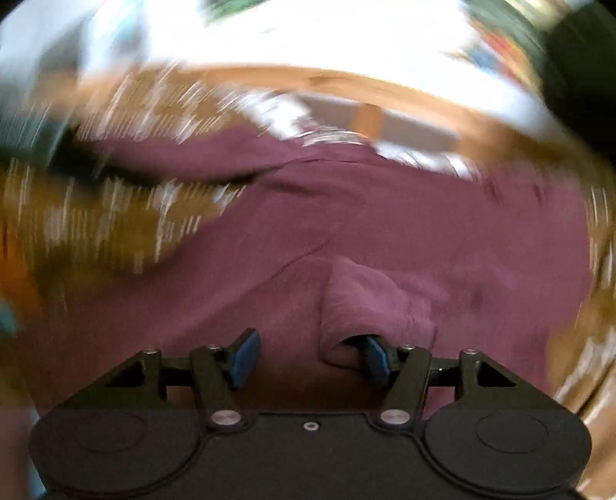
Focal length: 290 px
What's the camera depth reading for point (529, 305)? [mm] 210 millimeters
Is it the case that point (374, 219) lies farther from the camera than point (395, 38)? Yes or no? no
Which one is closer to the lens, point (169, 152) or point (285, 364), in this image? point (285, 364)
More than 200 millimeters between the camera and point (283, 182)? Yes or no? yes
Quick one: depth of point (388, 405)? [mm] 61 millimeters
